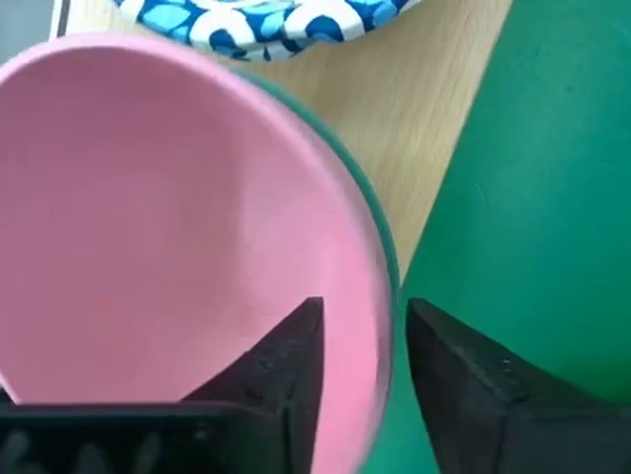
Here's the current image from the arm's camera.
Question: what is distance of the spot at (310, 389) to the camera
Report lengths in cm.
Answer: 7.9 cm.

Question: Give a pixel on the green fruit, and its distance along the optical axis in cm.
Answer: No green fruit visible.

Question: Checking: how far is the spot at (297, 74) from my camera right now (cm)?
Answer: 20.9 cm.

